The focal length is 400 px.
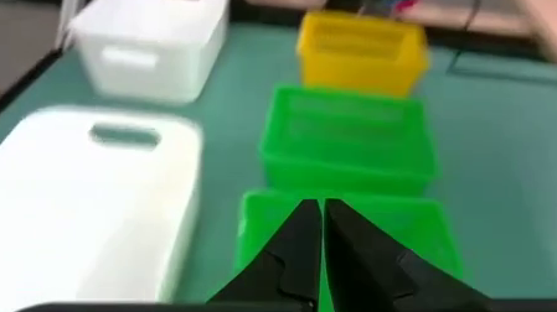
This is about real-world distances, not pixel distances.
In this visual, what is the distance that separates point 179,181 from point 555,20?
360 millimetres

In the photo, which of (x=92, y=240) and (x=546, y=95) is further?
(x=546, y=95)

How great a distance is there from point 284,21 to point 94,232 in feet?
1.37

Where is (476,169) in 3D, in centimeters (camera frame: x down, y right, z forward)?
(1.4, 20.9, 41.9)

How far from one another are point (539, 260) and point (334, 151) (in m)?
0.21

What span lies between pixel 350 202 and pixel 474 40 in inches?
17.39

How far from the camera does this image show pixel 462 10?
26.56 inches

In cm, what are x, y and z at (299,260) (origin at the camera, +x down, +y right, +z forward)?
(1.9, 0.4, 7.2)

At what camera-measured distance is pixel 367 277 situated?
0.07 metres

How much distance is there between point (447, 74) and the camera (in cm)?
55.1

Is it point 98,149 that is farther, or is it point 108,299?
point 98,149

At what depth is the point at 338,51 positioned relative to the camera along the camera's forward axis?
1.756 ft

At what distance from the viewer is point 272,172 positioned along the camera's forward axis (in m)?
0.34

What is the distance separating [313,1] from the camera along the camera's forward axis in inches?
25.74

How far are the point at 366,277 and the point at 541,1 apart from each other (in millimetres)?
437

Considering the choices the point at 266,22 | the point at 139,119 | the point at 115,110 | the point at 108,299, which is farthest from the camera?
the point at 266,22

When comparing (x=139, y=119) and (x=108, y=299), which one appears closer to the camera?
(x=108, y=299)

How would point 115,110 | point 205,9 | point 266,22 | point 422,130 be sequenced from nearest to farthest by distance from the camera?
point 422,130, point 115,110, point 205,9, point 266,22

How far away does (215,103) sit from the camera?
0.47m

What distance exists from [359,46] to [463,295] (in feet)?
1.65

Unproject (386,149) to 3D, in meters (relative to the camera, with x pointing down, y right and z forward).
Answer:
(-0.007, 0.114, 0.425)

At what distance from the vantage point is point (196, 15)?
0.51 meters

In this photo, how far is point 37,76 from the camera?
0.49 m
